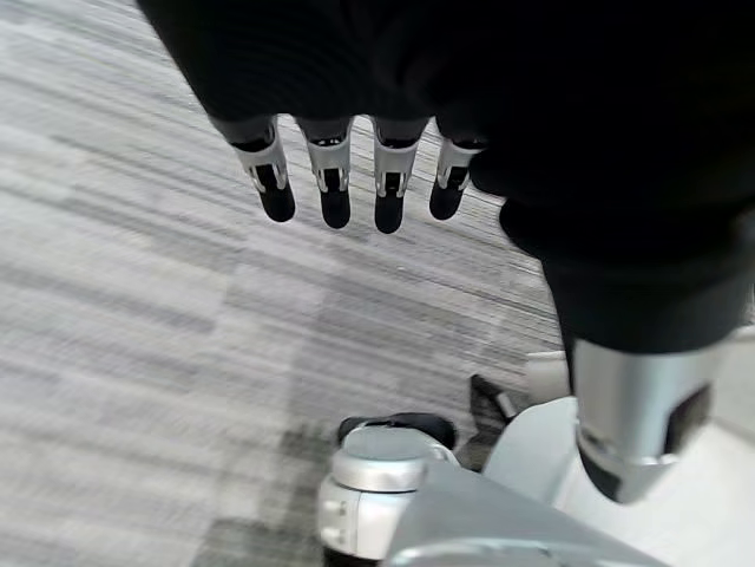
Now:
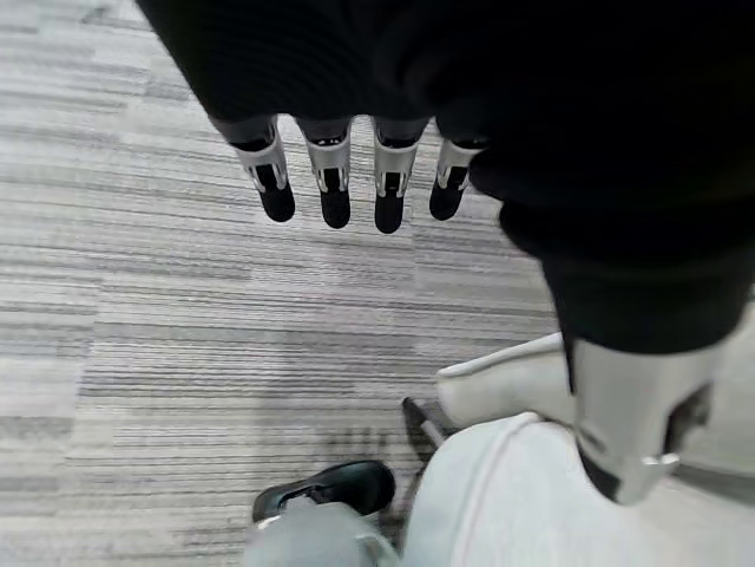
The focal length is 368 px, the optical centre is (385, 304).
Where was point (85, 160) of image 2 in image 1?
hidden
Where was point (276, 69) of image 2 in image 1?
on the gripper
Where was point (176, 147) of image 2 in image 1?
hidden
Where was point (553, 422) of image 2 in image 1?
hidden
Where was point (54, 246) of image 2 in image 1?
[223, 175]
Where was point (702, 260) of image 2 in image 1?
on the gripper
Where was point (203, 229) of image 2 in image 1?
hidden
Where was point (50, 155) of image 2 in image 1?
hidden
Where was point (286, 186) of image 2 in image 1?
on the gripper
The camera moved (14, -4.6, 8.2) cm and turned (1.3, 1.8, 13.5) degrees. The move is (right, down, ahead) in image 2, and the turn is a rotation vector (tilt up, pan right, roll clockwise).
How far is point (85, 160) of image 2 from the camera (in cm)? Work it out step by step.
Same point in image 1: hidden, so can't triangulate
Depth ≈ 56.4 cm
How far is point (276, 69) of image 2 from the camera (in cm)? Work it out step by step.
Same point in image 1: it moves with the camera, so can't triangulate
Depth ≈ 6.2 cm
